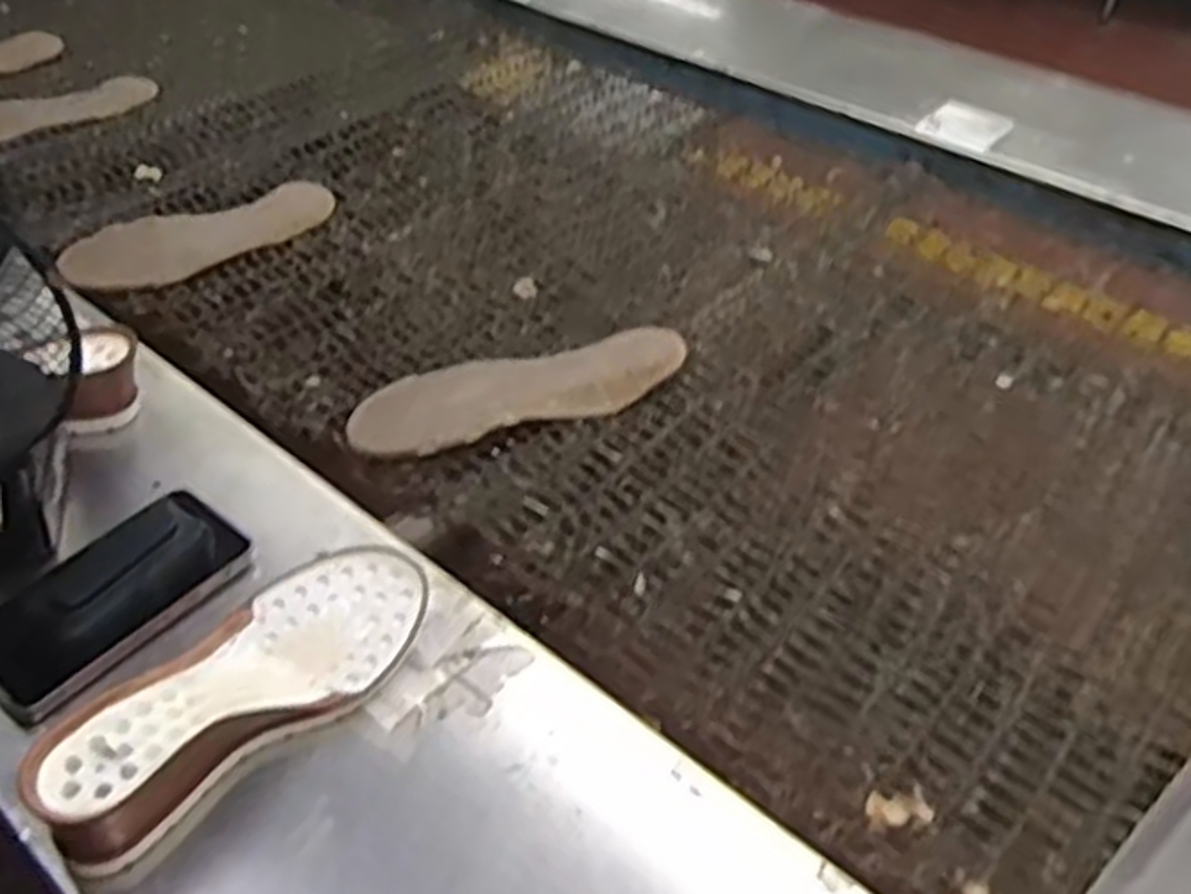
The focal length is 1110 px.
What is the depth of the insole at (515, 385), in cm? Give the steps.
Edge pixels: (345, 432), (688, 355)
Real span: about 26.3 cm
Span in the image = sqrt((688 - 345)^2 + (432 - 355)^2) = 352 px
Distance = focal length * real span / span in the image = 1110 * 26.3 / 352 = 82.9 cm
